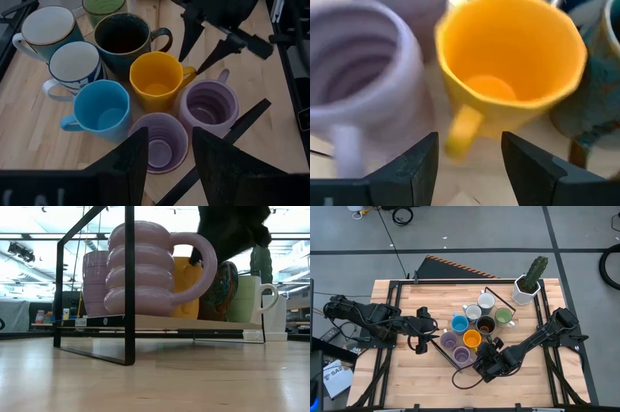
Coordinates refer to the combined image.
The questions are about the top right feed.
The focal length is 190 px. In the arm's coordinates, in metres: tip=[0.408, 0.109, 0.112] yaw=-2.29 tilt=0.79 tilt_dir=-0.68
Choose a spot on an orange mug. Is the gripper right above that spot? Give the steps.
Orange mug: at (512, 69)
Spot straight below the gripper: (472, 140)
Gap right in the picture ≈ 0.040 m
Gap up in the picture ≈ 0.076 m
Picture right, in the arm's axes = (cos(yaw), sin(yaw)) = (cos(-2.29), sin(-2.29)) = (-0.659, -0.752)
Picture up, in the arm's axes = (-sin(yaw), cos(yaw)) = (0.752, -0.659)
Move = gap right * picture right + gap up * picture up = 0.040 * (-0.659, -0.752) + 0.076 * (0.752, -0.659) = (0.031, -0.080) m
Target = tip + move = (0.408, 0.109) + (0.031, -0.080) = (0.439, 0.029) m
Distance to move = sqrt(0.031^2 + (-0.080)^2) = 0.086 m
Lined up (within 0.02 m)? 0.086 >= 0.02, so no
